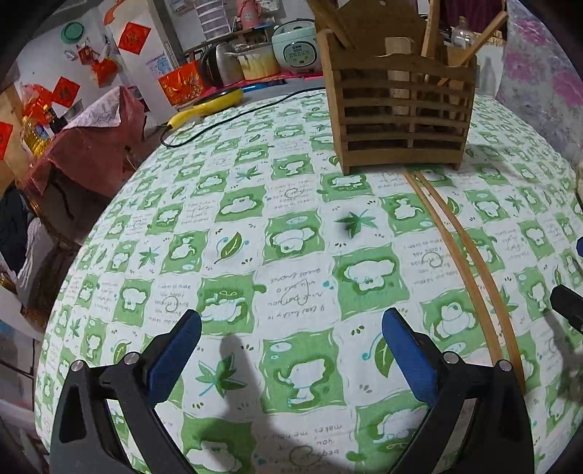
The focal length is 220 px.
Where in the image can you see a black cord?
(228, 123)

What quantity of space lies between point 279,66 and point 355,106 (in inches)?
31.74

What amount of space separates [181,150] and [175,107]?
1.676m

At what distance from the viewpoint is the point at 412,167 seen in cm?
19.4

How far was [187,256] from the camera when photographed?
0.170 metres

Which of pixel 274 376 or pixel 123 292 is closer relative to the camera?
pixel 274 376

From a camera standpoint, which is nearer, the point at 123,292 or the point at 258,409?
the point at 258,409

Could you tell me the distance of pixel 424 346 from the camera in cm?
7.4

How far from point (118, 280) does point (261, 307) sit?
0.155 meters

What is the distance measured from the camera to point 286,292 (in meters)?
0.137

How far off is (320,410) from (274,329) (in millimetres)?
54

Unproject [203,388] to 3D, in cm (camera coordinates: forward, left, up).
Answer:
(10.4, 5.2, -8.1)

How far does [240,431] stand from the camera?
0.087 meters

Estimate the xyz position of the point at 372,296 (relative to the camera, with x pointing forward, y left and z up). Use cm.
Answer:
(12.6, -4.8, -2.8)

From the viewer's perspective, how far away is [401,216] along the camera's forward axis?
0.160 m

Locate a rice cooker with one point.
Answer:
(294, 47)

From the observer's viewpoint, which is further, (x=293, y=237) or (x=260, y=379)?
(x=293, y=237)

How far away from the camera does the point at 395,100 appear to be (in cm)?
14.3

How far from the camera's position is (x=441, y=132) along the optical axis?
0.160 m

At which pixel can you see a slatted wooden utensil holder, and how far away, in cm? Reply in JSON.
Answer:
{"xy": [402, 108], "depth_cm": 15.0}
